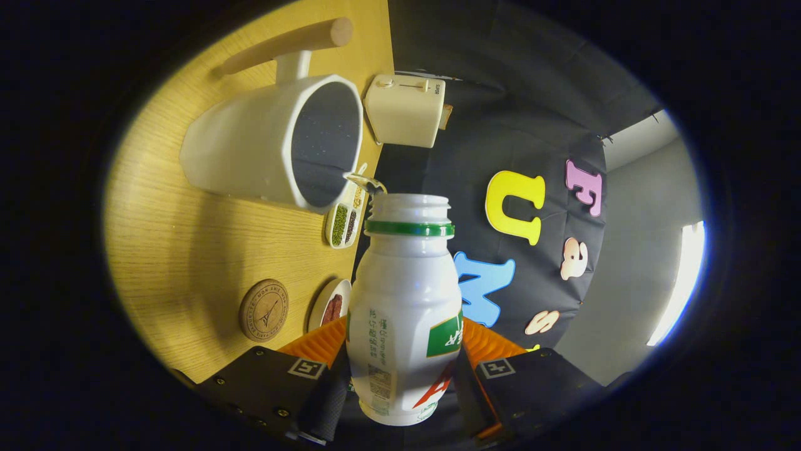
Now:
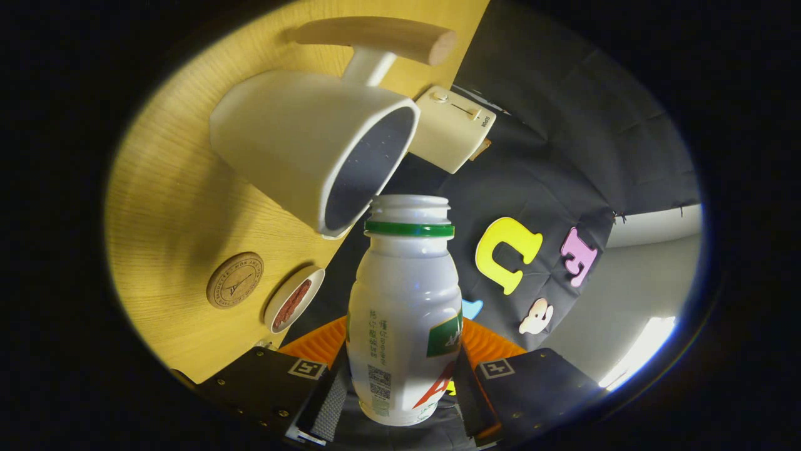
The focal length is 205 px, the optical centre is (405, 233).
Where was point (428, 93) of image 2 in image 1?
[374, 82]
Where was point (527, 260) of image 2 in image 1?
[538, 205]
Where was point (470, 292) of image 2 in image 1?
[497, 254]
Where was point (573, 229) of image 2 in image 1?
[568, 162]
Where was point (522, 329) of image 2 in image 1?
[564, 275]
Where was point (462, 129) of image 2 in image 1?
[419, 103]
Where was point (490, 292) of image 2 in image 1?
[517, 248]
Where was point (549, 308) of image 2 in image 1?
[582, 246]
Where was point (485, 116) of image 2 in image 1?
[434, 84]
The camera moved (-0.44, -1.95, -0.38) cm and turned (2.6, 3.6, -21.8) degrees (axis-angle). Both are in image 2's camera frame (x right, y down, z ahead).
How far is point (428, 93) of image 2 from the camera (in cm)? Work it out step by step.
Match in image 1: (374, 82)
Lens distortion: too large to triangulate
Depth ≈ 33.8 cm
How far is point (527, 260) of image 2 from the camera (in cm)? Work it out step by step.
Match in image 1: (538, 205)
Lens distortion: too large to triangulate
Depth ≈ 84.0 cm
